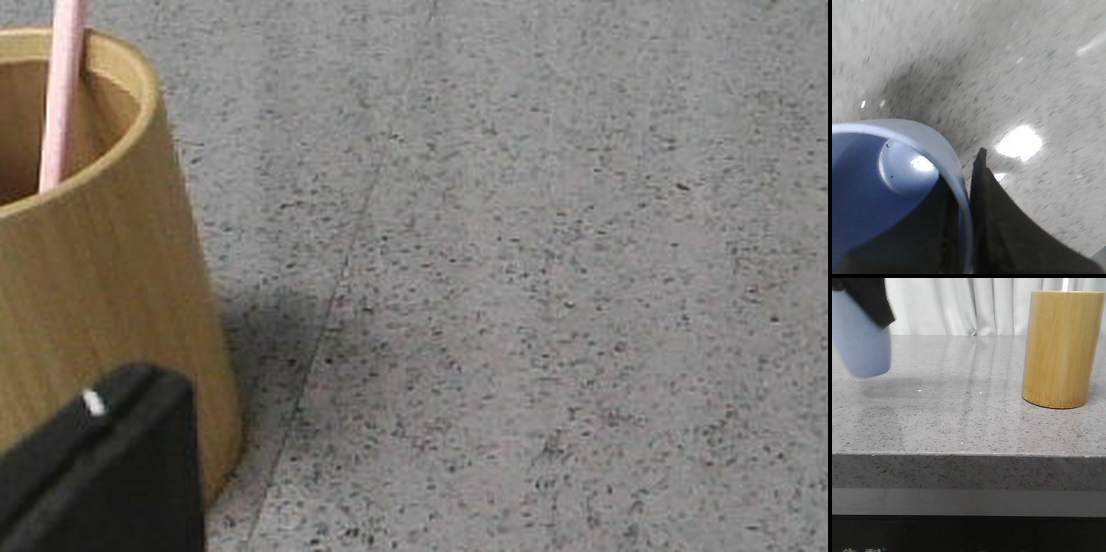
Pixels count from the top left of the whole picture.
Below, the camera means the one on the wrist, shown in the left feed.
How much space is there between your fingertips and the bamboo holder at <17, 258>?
18.3 centimetres.
